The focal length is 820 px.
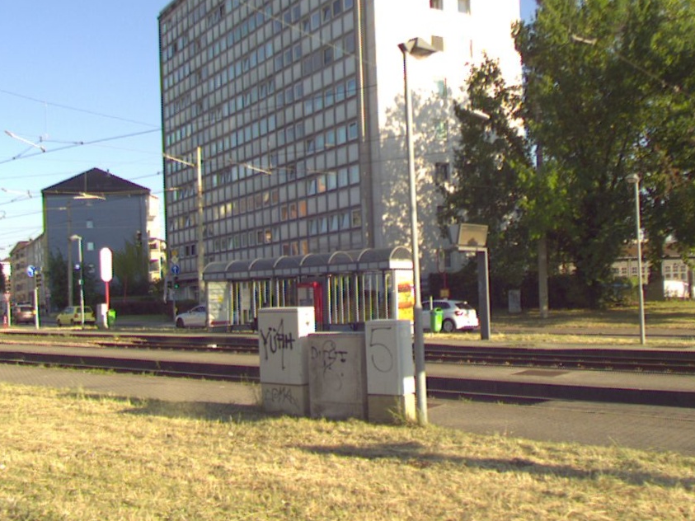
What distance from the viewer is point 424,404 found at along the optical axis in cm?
953

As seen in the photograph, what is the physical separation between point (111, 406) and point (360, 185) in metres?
44.3

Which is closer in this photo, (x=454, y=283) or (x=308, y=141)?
(x=454, y=283)

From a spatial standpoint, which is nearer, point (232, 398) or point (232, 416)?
point (232, 416)

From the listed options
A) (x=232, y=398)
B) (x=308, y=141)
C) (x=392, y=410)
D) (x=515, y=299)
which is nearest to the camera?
(x=392, y=410)

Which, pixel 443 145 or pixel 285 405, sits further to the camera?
pixel 443 145

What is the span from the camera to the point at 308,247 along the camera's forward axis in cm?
6150

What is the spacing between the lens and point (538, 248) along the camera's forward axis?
4017 cm

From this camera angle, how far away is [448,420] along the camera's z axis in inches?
409

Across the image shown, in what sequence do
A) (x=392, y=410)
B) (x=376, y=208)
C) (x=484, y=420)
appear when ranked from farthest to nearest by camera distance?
1. (x=376, y=208)
2. (x=484, y=420)
3. (x=392, y=410)

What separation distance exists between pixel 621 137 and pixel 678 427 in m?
30.2

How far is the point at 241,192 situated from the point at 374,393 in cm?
6217

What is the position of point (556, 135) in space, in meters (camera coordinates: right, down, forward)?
(9.33, -5.40, 37.65)

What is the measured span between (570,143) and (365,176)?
62.4 feet

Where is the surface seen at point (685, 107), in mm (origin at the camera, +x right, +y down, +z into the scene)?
(16840, -7412, 42474)

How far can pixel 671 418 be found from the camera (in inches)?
437

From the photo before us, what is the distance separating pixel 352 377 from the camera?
1002cm

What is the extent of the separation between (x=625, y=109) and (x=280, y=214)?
33.2 meters

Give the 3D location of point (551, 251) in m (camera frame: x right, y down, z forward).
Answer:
(10.15, -0.43, 41.76)

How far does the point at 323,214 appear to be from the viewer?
2349 inches

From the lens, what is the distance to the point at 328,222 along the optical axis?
59.3 metres

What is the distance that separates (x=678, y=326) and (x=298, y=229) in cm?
3327

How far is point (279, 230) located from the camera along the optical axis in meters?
65.1
